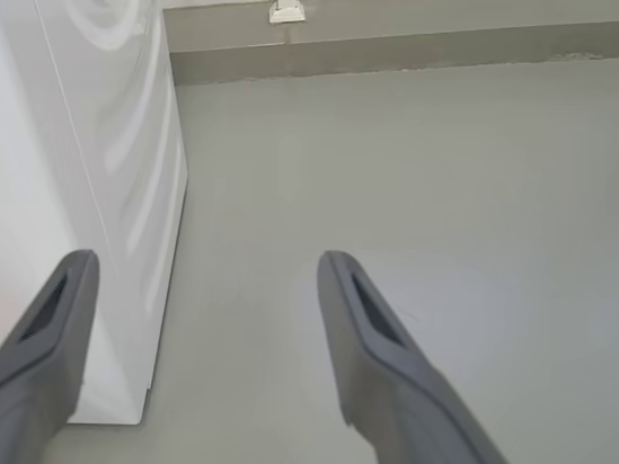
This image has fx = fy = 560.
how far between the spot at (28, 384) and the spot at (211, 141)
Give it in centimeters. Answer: about 92.1 centimeters
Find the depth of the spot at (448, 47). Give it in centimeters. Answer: about 111.7 centimeters
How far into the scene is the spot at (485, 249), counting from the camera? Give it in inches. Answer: about 29.5 inches
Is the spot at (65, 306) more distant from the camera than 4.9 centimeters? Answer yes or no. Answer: yes
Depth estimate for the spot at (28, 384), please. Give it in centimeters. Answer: about 6.6 centimeters
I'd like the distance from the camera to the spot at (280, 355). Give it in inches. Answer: about 24.3 inches
